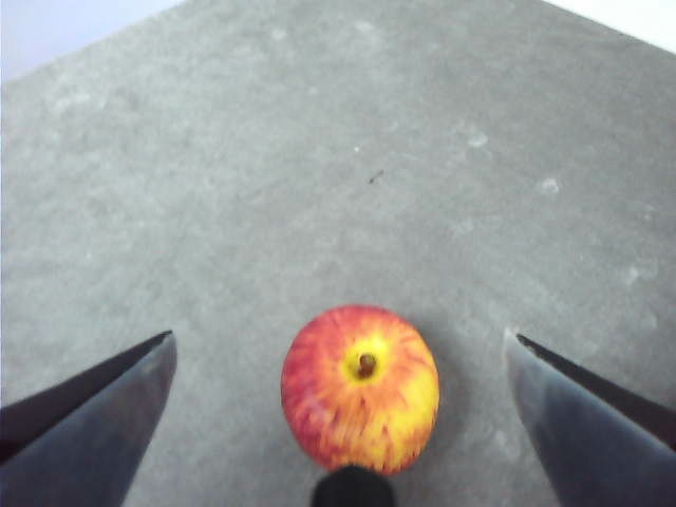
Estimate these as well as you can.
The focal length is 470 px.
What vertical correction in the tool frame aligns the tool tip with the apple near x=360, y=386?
Down 1.9 in.

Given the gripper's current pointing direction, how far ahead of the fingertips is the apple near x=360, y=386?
1.8 in.

